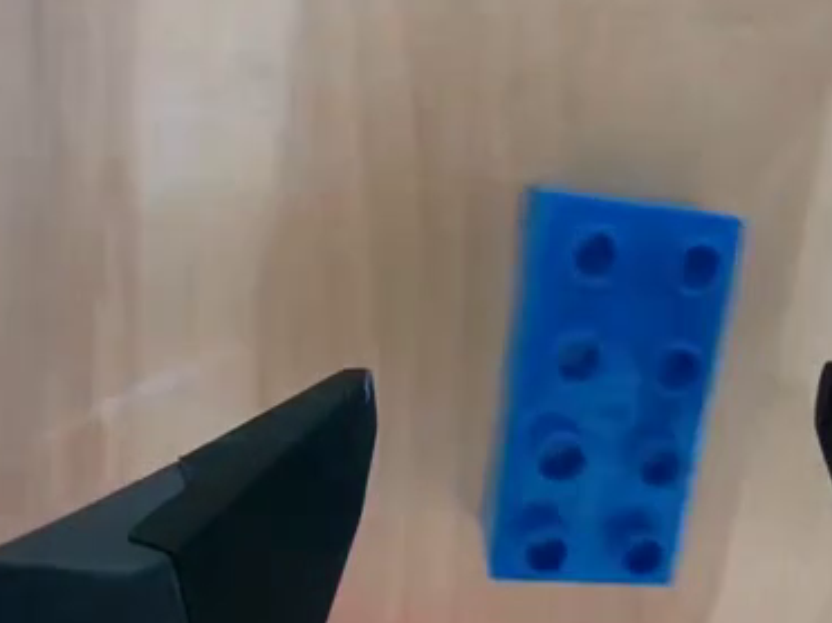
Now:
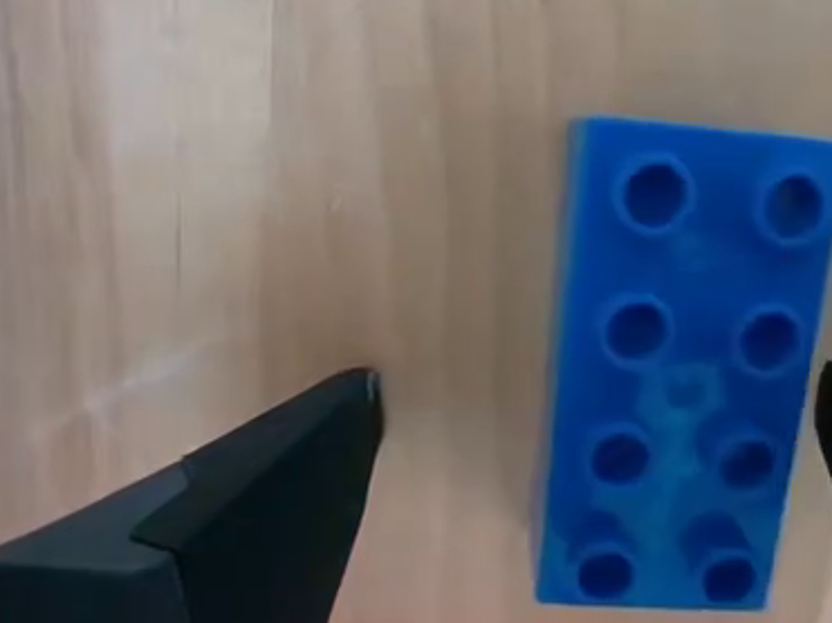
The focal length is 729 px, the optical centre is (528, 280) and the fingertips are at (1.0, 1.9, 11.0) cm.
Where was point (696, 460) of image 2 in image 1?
[620, 464]
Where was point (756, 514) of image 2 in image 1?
[665, 507]
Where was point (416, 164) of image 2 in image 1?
[400, 219]
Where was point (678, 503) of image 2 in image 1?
[605, 497]
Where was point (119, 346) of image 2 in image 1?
[132, 359]
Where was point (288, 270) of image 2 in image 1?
[284, 298]
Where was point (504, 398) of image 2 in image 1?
[462, 412]
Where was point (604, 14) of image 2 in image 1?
[557, 104]
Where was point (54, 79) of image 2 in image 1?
[94, 129]
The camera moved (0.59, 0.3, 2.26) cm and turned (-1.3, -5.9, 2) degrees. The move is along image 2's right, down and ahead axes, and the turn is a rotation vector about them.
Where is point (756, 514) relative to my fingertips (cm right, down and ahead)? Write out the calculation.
Match in image 1: (665, 507)
Lens distortion: small
With the camera's turn undone = (665, 507) rotated by (1.3, 5.9, -2) degrees = (751, 488)
Shift in y = 488 - 514 = -26 px
Pixels from centre = 488 - 280 = 208 px
Depth = (focal length * move down - pixels from centre * move ahead) / shift = (729 * 0.3 - 208 * 2.26) / (-26) = (218.7 - 470.08) / (-26) = -251.38 / (-26) = 9.7 cm
Right of the camera = (x - centre x) * depth / focal length = (756 - 528) * 9.7 / 729 = 3.0 cm
Down from the camera = (y - centre y) * depth / focal length = (514 - 280) * 9.7 / 729 = 3.1 cm
Offset = (right, down, depth) - fingertips = (3.0, 3.1, 9.7) - (1.0, 1.9, 11.0) = (2.0, 1.2, -1.3) cm
Between the fingers? maybe
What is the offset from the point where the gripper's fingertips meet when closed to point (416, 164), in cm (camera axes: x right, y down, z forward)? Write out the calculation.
Match in image 1: (400, 219)
Lens distortion: small
With the camera's turn undone = (400, 219) rotated by (1.3, 5.9, -2) degrees = (474, 206)
Shift in x = 474 - 416 = 58 px
Pixels from centre = 474 - 528 = -54 px
Depth = (focal length * move right - pixels from centre * move ahead) / shift = (729 * 0.59 - (-54) * 2.26) / 58 = (430.11 - (-122.04)) / 58 = 552.15 / 58 = 9.5 cm
Right of the camera = (x - centre x) * depth / focal length = (416 - 528) * 9.5 / 729 = -1.5 cm
Down from the camera = (y - centre y) * depth / focal length = (164 - 280) * 9.5 / 729 = -1.5 cm
Offset = (right, down, depth) - fingertips = (-1.5, -1.5, 9.5) - (1.0, 1.9, 11.0) = (-2.5, -3.4, -1.5) cm
Between the fingers? no
